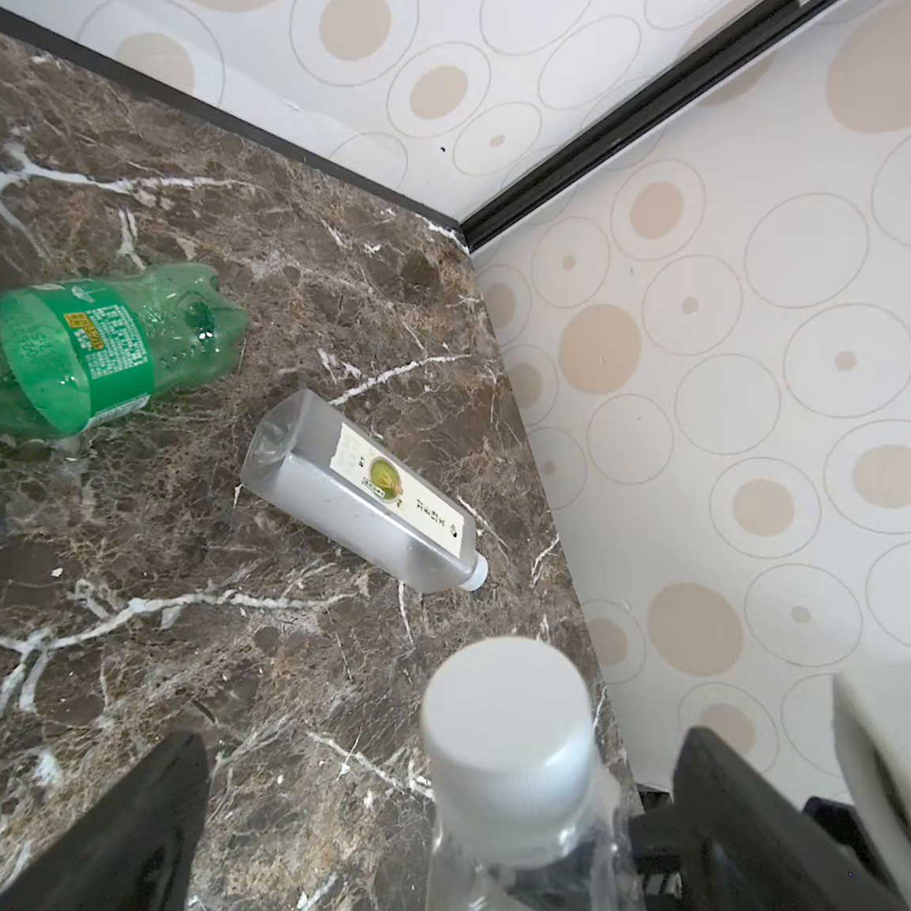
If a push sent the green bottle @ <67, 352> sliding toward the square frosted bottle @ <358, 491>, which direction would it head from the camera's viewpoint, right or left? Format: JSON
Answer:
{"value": "right"}
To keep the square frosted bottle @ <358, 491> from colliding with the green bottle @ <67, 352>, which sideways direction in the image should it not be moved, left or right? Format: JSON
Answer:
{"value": "left"}
